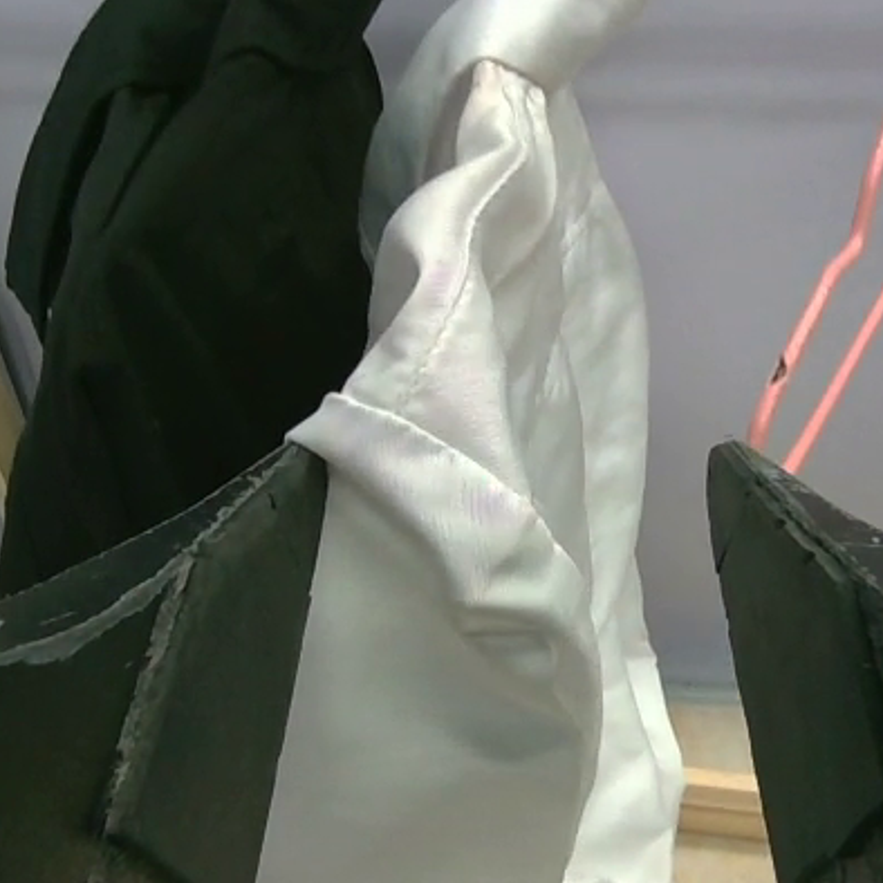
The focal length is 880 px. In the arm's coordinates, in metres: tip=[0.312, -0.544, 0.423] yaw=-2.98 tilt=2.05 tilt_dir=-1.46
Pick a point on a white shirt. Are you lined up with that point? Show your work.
White shirt: at (482, 736)
Where the gripper would land if lowered straight down: (516, 463)
Gap right in the picture ~ -0.011 m
Gap up in the picture ~ -0.014 m
Picture right, in the arm's axes = (cos(yaw), sin(yaw)) = (cos(-2.98), sin(-2.98)) = (-0.987, -0.161)
Picture up, in the arm's axes = (-sin(yaw), cos(yaw)) = (0.161, -0.987)
Move = gap right * picture right + gap up * picture up = -0.011 * (-0.987, -0.161) + (-0.014) * (0.161, -0.987) = (0.009, 0.016) m
Target = tip + move = (0.312, -0.544) + (0.009, 0.016) = (0.321, -0.528) m
Length of the move = sqrt(0.009**2 + 0.016**2) = 0.018 m
Lined up (within 0.02 m)? 0.018 < 0.02, so yes
